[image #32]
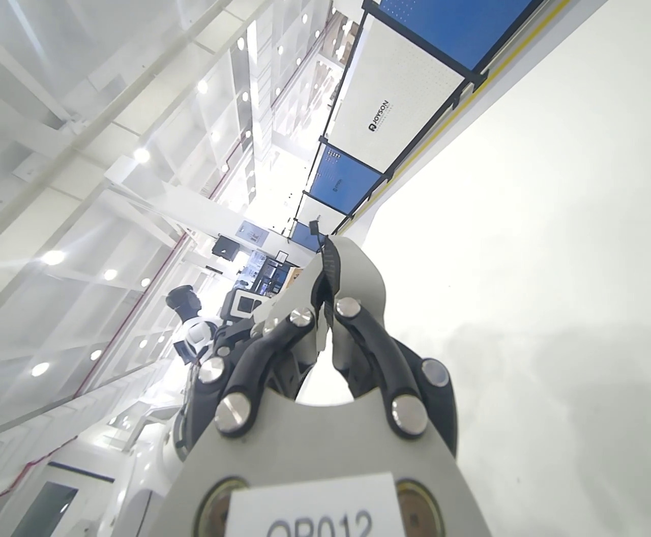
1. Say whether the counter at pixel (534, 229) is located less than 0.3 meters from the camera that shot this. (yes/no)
yes
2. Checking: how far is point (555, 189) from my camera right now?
Estimated at 0.2 meters.
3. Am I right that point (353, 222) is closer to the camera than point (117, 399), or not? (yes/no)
yes
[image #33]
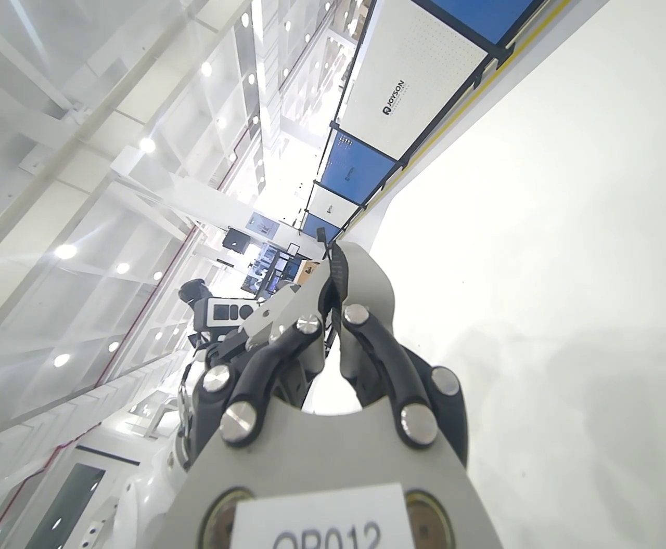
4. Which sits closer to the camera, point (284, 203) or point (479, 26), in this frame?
Point (479, 26) sits closer.
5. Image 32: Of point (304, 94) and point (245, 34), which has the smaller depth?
Point (245, 34) is closer.
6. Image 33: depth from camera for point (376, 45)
Depth: 2.0 meters.
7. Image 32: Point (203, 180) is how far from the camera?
It's roughly 6.7 meters from the lens.
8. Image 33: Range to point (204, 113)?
Close to 5.8 meters.
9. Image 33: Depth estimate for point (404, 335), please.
Its depth is about 0.3 meters.
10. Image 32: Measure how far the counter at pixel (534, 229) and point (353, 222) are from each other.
That's roughly 4.0 meters.
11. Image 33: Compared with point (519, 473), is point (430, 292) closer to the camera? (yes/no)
no
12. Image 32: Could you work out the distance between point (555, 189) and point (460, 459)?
I get 0.2 meters.
